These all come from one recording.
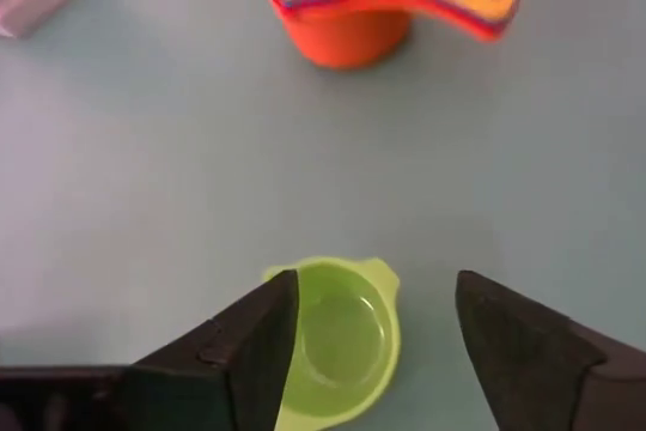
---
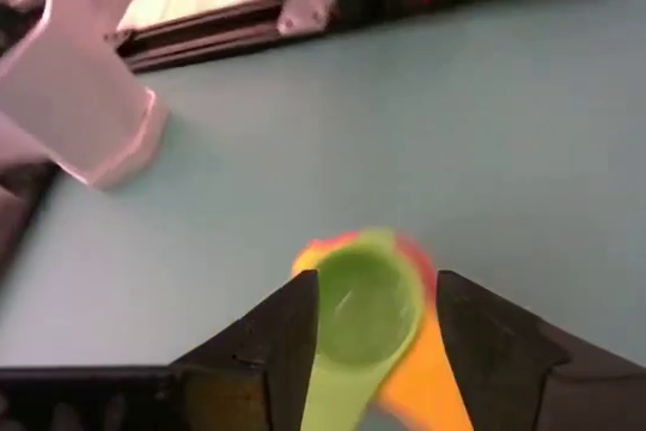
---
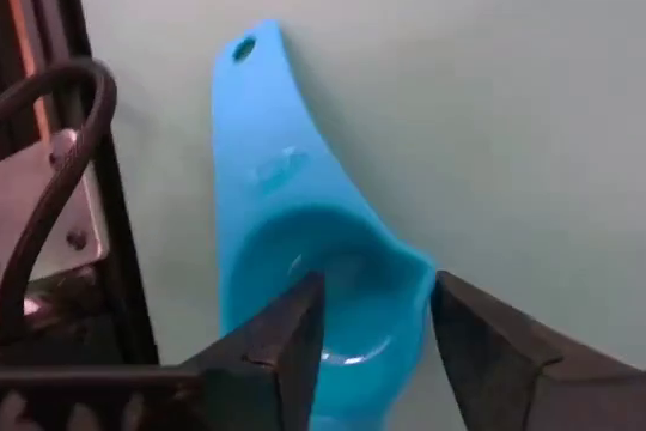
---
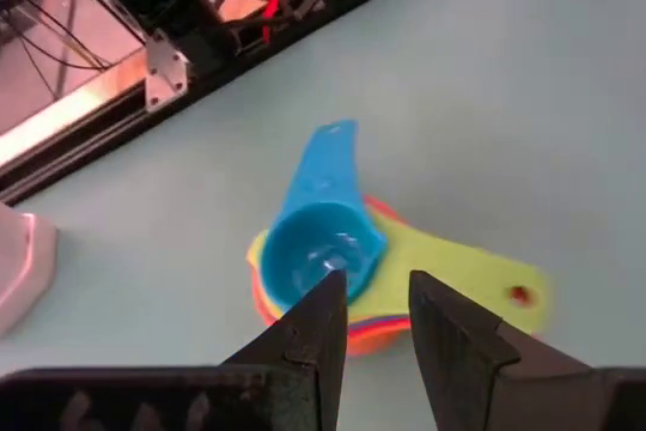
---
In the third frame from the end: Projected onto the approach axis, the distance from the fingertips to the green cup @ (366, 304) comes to 8cm.
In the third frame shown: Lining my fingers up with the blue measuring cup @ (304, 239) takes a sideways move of 2cm to the left.
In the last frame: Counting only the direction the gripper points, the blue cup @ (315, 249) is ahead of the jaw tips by 9cm.
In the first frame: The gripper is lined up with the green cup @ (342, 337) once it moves 1cm to the left and 6cm down.
